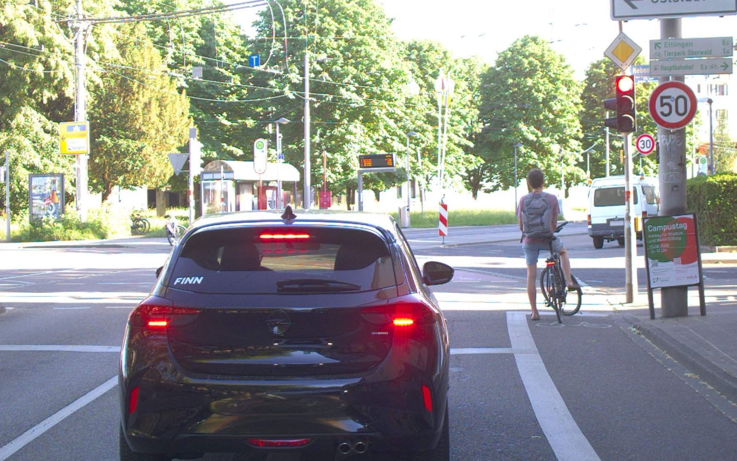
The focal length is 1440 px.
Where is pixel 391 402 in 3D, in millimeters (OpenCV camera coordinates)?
(110, 834, 7015)

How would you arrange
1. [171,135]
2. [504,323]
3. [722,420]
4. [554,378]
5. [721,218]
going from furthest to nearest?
[171,135] > [721,218] > [504,323] > [554,378] > [722,420]

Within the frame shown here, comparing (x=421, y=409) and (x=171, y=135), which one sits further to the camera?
(x=171, y=135)

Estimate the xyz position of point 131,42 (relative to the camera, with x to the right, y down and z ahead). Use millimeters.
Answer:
(-10477, -8221, 63538)

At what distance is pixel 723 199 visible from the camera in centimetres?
3661

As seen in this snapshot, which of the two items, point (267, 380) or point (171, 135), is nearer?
point (267, 380)

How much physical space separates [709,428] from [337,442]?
3.63 metres

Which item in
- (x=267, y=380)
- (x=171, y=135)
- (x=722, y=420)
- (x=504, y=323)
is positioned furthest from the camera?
(x=171, y=135)

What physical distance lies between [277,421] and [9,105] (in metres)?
56.2

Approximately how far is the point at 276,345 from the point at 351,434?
1.84 ft

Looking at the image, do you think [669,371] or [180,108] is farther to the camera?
[180,108]

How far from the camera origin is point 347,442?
22.5 feet

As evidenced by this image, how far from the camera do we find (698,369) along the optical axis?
1263cm

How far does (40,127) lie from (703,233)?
32.2 metres

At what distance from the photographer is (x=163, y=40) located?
215 feet

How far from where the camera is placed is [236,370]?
696cm

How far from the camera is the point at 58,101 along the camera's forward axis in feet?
194

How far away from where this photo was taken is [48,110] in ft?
198

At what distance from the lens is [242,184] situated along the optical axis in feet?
194

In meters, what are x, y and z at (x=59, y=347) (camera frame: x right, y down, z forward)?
(-3.10, 1.17, 14.46)

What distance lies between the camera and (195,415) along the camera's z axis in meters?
6.92

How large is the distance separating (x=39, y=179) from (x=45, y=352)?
47057mm

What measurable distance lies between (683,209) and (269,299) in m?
32.9
